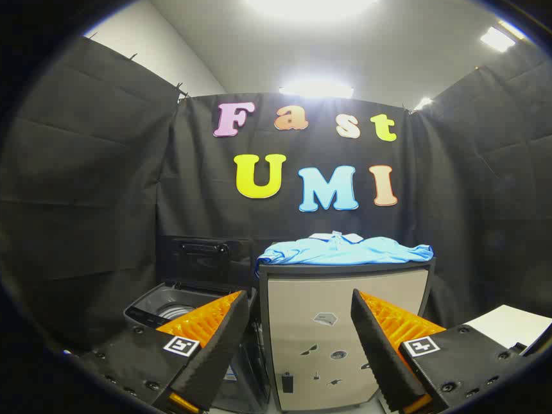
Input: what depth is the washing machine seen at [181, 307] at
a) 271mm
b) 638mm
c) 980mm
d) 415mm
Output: b
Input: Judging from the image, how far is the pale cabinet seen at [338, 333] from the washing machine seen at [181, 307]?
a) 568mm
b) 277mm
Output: a
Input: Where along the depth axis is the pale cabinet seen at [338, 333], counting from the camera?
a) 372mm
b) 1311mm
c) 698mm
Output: a
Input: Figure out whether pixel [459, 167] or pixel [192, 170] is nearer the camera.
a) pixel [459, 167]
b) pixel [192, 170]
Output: a
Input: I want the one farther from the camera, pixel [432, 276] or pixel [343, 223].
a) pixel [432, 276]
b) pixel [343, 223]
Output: b
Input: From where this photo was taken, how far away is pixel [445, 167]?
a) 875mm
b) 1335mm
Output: a
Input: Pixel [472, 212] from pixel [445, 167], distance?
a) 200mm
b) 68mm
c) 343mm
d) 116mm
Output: c
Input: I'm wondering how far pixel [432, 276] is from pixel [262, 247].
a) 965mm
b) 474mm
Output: a
